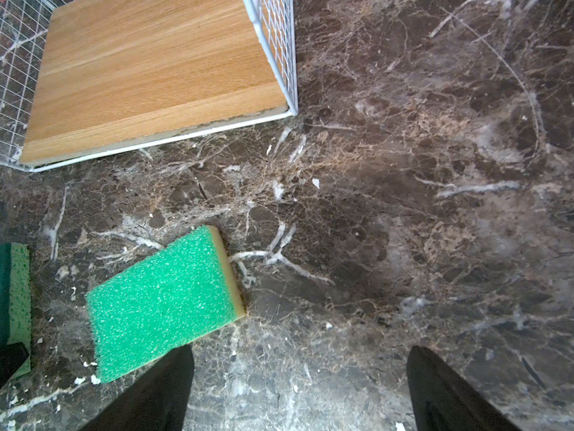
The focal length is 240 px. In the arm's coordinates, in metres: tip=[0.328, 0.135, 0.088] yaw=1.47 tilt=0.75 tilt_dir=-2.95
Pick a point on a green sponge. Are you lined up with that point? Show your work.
Green sponge: pixel (173, 298)
Going straight down, the gripper lands at: (325, 329)
Error right in the picture ≈ -0.108 m
Error up in the picture ≈ 0.019 m
Picture right, in the arm's axes = (cos(yaw), sin(yaw)) = (cos(1.47), sin(1.47)) = (0.101, 0.995)
Picture up, in the arm's axes = (-sin(yaw), cos(yaw)) = (-0.995, 0.101)
Move = error right * picture right + error up * picture up = -0.108 * (0.101, 0.995) + 0.019 * (-0.995, 0.101) = (-0.030, -0.106) m
Target = tip + move = (0.328, 0.135) + (-0.030, -0.106) = (0.298, 0.029) m
Length of the move = sqrt((-0.030)^2 + (-0.106)^2) = 0.110 m
Lined up (within 0.02 m)? 0.110 >= 0.02, so no
